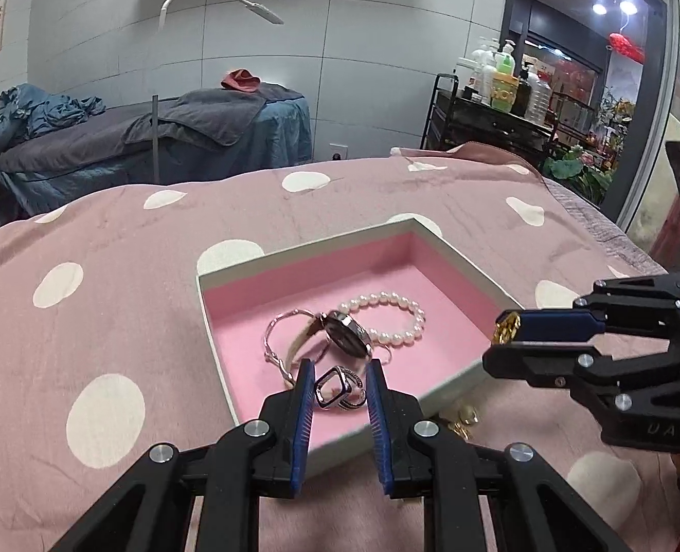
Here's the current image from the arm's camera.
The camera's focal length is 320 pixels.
closer to camera: the small gold pendant seen at 463,418 or the mint box seen at 340,239?
Answer:
small gold pendant
need distance the watch seen at 340,333 to the spot at pixel 517,435
In millimetres, please. Leave out the unit.
Answer:
142
How far is the spot at pixel 318,225 from me, looking through this camera? In millimetres, please. Leave out the unit.
Answer:
349
What's the depth of the watch seen at 340,333 in this frame? In millimetres, please. Leave out the unit.
Answer:
205
Along the viewing direction, how far away is the spot at pixel 290,213? In millimetres, please. Leave out the unit.
Answer:
366
For the spot at pixel 517,435 and the spot at pixel 287,492, how much farther from the camera is the first? In millimetres, please. Leave out the unit.
Answer:
104
Depth reading at the spot at pixel 324,41? In millimetres, please. Leave out the unit.
Answer:
1077
